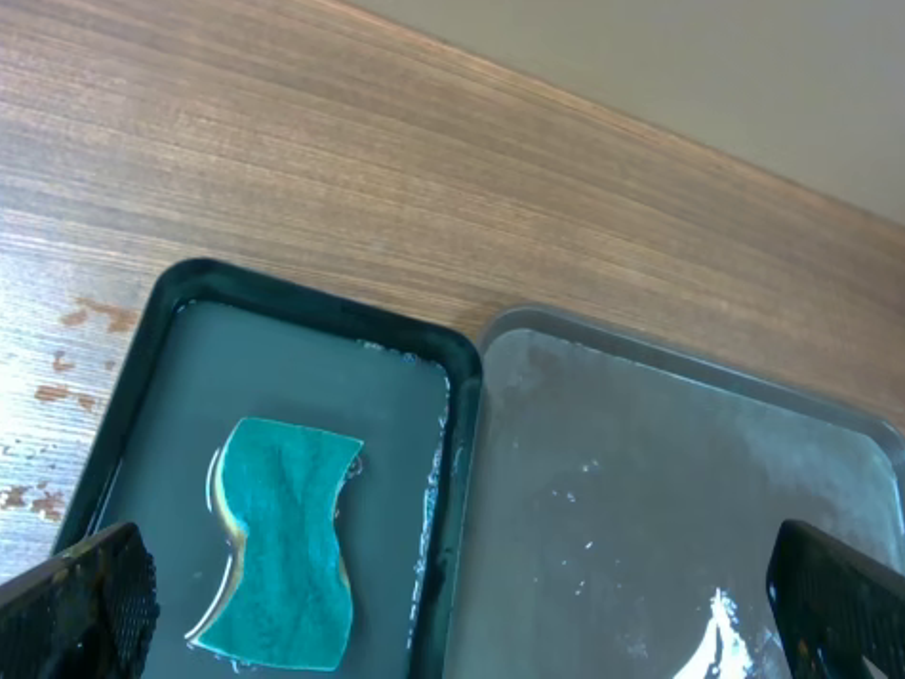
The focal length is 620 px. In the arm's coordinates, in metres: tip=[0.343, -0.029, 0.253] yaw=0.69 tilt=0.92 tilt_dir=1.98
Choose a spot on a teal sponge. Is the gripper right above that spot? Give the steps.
Teal sponge: at (288, 546)
Spot straight below the gripper: (290, 588)
Gap right in the picture ≈ -0.003 m
Gap up in the picture ≈ 0.020 m
Picture right, in the arm's axes = (cos(yaw), sin(yaw)) = (cos(0.69), sin(0.69)) = (0.771, 0.637)
Picture up, in the arm's axes = (-sin(yaw), cos(yaw)) = (-0.637, 0.771)
Move = gap right × picture right + gap up × picture up = -0.003 × (0.771, 0.637) + 0.020 × (-0.637, 0.771) = (-0.015, 0.014) m
New position = tip + move = (0.343, -0.029) + (-0.015, 0.014) = (0.328, -0.015) m
Length of the move = √((-0.015)² + 0.014²) = 0.021 m
Lined up (within 0.02 m)? 0.021 ≥ 0.02, so no
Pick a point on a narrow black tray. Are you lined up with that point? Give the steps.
Narrow black tray: at (176, 308)
Spot straight below the gripper: (290, 588)
Gap right in the picture ≈ -0.079 m
Gap up in the picture ≈ 0.147 m
Picture right, in the arm's axes = (cos(yaw), sin(yaw)) = (cos(0.69), sin(0.69)) = (0.771, 0.637)
Picture up, in the arm's axes = (-sin(yaw), cos(yaw)) = (-0.637, 0.771)
Move = gap right × picture right + gap up × picture up = -0.079 × (0.771, 0.637) + 0.147 × (-0.637, 0.771) = (-0.155, 0.063) m
New position = tip + move = (0.343, -0.029) + (-0.155, 0.063) = (0.188, 0.034) m
Length of the move = √((-0.155)² + 0.063²) = 0.167 m
Lined up (within 0.02 m)? 0.167 ≥ 0.02, so no
